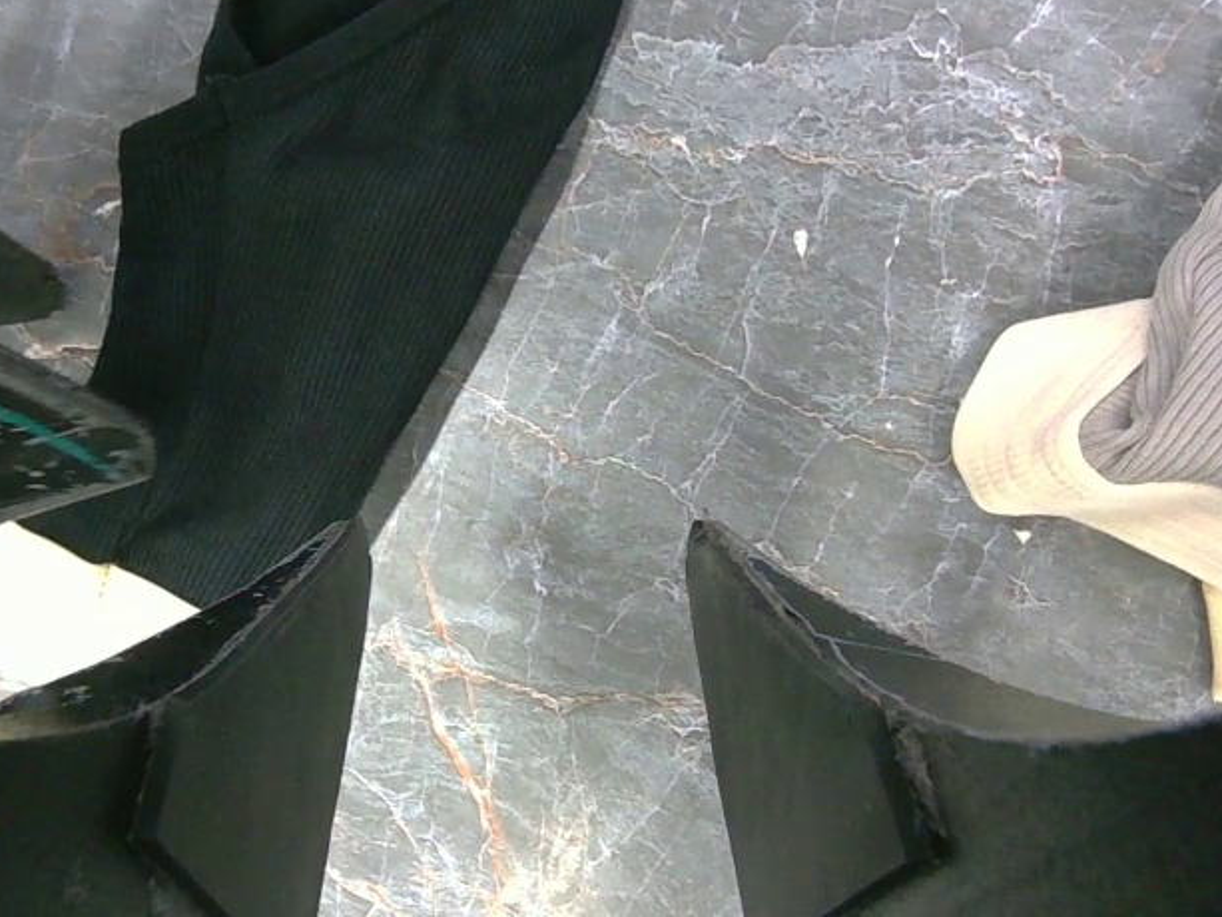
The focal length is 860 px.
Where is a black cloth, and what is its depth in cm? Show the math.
Location: (331, 180)
Edges: (124, 132), (468, 318)
Apparent size = √((468 - 124)² + (318 - 132)²) = 391 px
True size ≈ 8.4 cm
Depth = focal length × true size / apparent size = 860 × 8.4 / 391 = 18.5 cm
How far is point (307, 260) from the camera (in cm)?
18.2
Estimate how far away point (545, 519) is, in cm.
19.9
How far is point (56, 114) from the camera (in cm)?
21.6
